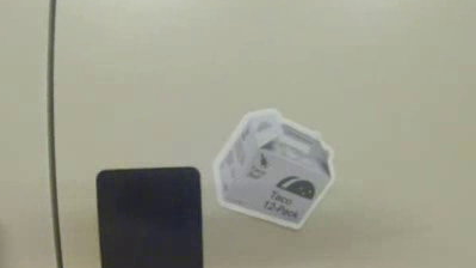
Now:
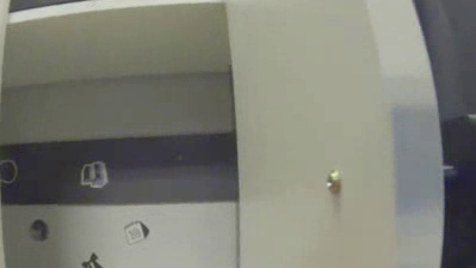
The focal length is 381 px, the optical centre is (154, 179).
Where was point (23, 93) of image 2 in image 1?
hidden
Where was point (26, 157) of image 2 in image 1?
hidden
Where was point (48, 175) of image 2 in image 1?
hidden
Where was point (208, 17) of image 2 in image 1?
out of view
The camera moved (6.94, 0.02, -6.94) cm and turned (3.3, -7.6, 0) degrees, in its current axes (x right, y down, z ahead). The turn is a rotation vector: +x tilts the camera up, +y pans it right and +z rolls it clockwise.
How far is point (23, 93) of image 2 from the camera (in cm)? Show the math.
In image 1: hidden, so can't triangulate
Estimated depth ≈ 58.3 cm
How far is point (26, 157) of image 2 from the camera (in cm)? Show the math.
In image 1: hidden, so can't triangulate
Estimated depth ≈ 58.7 cm
